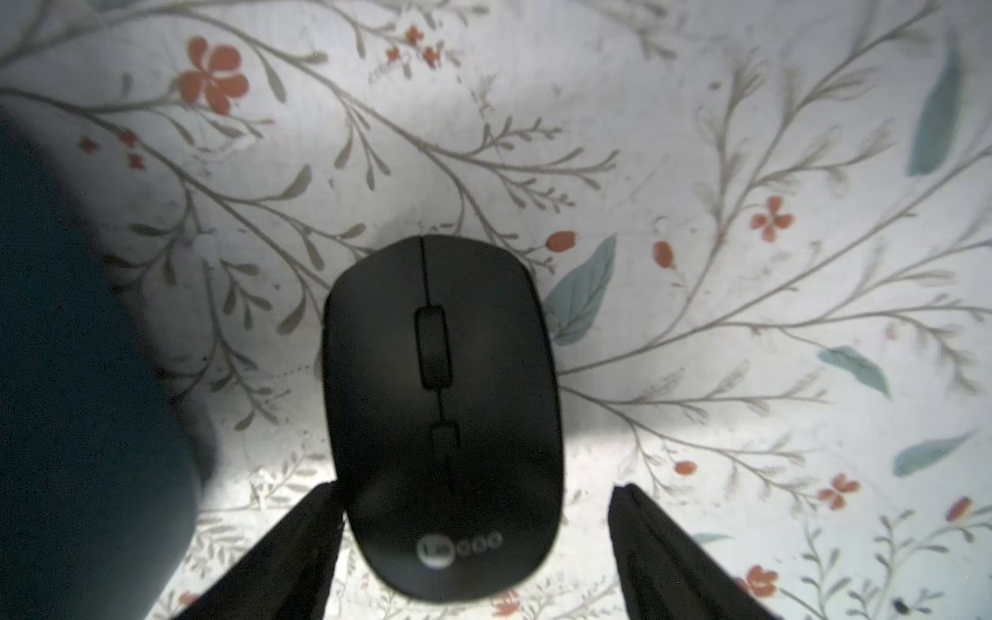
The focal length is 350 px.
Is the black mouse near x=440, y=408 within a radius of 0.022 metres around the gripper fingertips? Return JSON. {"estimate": false}
